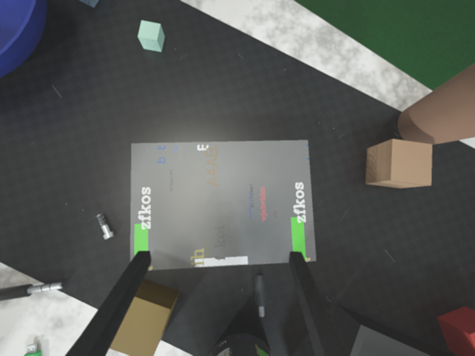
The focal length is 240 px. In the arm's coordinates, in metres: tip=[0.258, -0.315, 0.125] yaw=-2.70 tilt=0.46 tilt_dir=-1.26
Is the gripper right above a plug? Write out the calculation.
Plug: pixel (27, 290)
Spot straight below the gripper: (220, 237)
Gap right in the picture ≈ -0.176 m
Gap up in the picture ≈ -0.049 m
Picture right, in the arm's axes = (cos(yaw), sin(yaw)) = (cos(-2.70), sin(-2.70)) = (-0.904, -0.427)
Picture up, in the arm's axes = (-sin(yaw), cos(yaw)) = (0.427, -0.904)
Move = gap right * picture right + gap up * picture up = -0.176 * (-0.904, -0.427) + (-0.049) * (0.427, -0.904) = (0.138, 0.119) m
New position = tip + move = (0.258, -0.315) + (0.138, 0.119) = (0.396, -0.196) m
Length of the move = sqrt(0.138^2 + 0.119^2) = 0.182 m
Lined up (within 0.02 m)? 0.182 >= 0.02, so no
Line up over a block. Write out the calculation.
Block: pixel (145, 320)
Spot straight below the gripper: (220, 237)
Gap right in the picture ≈ -0.059 m
Gap up in the picture ≈ -0.062 m
Picture right, in the arm's axes = (cos(yaw), sin(yaw)) = (cos(-2.70), sin(-2.70)) = (-0.904, -0.427)
Picture up, in the arm's axes = (-sin(yaw), cos(yaw)) = (0.427, -0.904)
Move = gap right * picture right + gap up * picture up = -0.059 * (-0.904, -0.427) + (-0.062) * (0.427, -0.904) = (0.027, 0.081) m
New position = tip + move = (0.258, -0.315) + (0.027, 0.081) = (0.285, -0.234) m
Length of the move = sqrt(0.027^2 + 0.081^2) = 0.085 m
Lined up already (within 0.02 m)? 0.085 >= 0.02, so no
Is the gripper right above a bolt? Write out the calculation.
Bolt: pixel (105, 227)
Spot straight below the gripper: (220, 237)
Gap right in the picture ≈ -0.111 m
Gap up in the picture ≈ 0.008 m
Picture right, in the arm's axes = (cos(yaw), sin(yaw)) = (cos(-2.70), sin(-2.70)) = (-0.904, -0.427)
Picture up, in the arm's axes = (-sin(yaw), cos(yaw)) = (0.427, -0.904)
Move = gap right * picture right + gap up * picture up = -0.111 * (-0.904, -0.427) + 0.008 * (0.427, -0.904) = (0.104, 0.040) m
New position = tip + move = (0.258, -0.315) + (0.104, 0.040) = (0.362, -0.275) m
Length of the move = sqrt(0.104^2 + 0.040^2) = 0.111 m
Lined up (within 0.02 m)? 0.111 >= 0.02, so no
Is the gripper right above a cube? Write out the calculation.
Cube: pixel (399, 164)
Spot straight below the gripper: (220, 237)
Gap right in the picture ≈ 0.167 m
Gap up in the picture ≈ 0.069 m
Picture right, in the arm's axes = (cos(yaw), sin(yaw)) = (cos(-2.70), sin(-2.70)) = (-0.904, -0.427)
Picture up, in the arm's axes = (-sin(yaw), cos(yaw)) = (0.427, -0.904)
Move = gap right * picture right + gap up * picture up = 0.167 * (-0.904, -0.427) + 0.069 * (0.427, -0.904) = (-0.122, -0.134) m
New position = tip + move = (0.258, -0.315) + (-0.122, -0.134) = (0.136, -0.449) m
Length of the move = sqrt((-0.122)^2 + (-0.134)^2) = 0.181 m
Lined up (within 0.02 m)? 0.181 >= 0.02, so no
